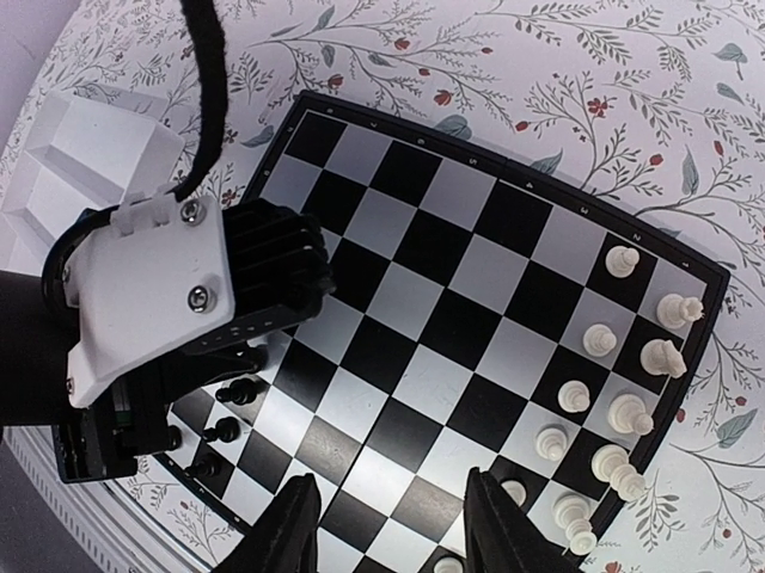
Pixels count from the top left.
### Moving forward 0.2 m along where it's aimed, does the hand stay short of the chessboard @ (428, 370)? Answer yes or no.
No.

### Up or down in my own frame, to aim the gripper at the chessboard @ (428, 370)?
Down.

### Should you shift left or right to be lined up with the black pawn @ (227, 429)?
Left.

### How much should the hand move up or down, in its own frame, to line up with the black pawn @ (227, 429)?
Down 0.088 m.

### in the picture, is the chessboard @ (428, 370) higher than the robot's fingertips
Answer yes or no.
Yes.

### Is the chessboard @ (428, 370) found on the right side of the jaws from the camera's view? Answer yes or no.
Yes.

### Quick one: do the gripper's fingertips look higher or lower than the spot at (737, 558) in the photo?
Higher.

